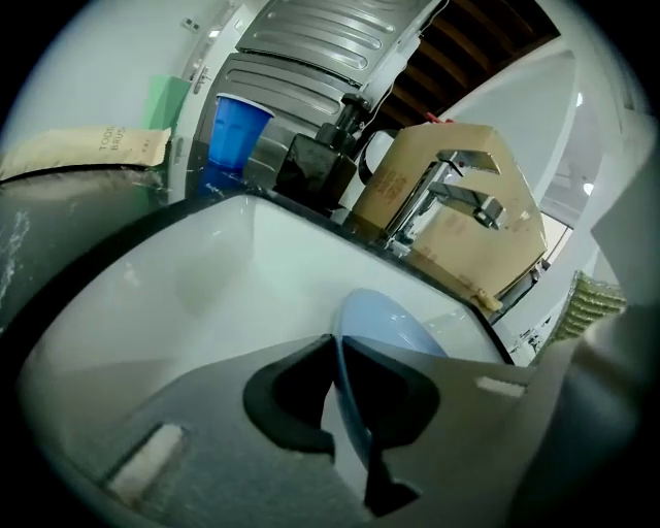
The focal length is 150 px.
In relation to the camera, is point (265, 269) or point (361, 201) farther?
point (361, 201)

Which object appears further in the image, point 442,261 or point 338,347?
point 442,261

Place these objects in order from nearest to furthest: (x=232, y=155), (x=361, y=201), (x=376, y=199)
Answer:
1. (x=232, y=155)
2. (x=376, y=199)
3. (x=361, y=201)

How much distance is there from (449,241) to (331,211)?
0.932 ft

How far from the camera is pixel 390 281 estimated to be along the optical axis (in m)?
0.220

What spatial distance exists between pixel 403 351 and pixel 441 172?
0.771ft

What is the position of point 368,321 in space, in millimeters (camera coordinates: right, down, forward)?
(38, 64, 152)

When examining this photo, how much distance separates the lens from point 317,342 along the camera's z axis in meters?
0.093

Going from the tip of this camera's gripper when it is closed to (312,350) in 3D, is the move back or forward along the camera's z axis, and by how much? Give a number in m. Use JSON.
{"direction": "back", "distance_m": 0.028}

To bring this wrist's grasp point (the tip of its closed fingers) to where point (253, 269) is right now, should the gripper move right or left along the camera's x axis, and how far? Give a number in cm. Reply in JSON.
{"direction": "left", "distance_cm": 11.1}

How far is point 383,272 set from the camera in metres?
0.214

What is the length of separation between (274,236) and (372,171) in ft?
3.430

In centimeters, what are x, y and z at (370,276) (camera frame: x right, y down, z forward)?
(5.5, 2.5, 21.7)

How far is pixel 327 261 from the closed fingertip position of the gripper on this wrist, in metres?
0.107

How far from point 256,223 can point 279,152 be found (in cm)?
39.2

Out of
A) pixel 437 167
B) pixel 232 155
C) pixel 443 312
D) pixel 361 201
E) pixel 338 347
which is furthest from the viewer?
pixel 361 201

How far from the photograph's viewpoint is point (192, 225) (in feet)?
0.289

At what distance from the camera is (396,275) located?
0.711ft

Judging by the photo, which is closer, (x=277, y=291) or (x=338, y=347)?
(x=338, y=347)

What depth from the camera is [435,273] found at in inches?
9.72

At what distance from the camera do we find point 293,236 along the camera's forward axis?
7.34 inches

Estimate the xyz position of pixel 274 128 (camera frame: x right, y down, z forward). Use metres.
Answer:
(-0.174, -0.402, 0.379)

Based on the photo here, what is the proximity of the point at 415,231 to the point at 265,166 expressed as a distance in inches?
19.21

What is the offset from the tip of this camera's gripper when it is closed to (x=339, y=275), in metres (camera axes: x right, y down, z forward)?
(0.003, -0.030, 0.104)

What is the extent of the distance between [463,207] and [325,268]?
0.641 feet

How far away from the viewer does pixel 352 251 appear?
0.652 ft

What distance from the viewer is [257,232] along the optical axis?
17.9cm
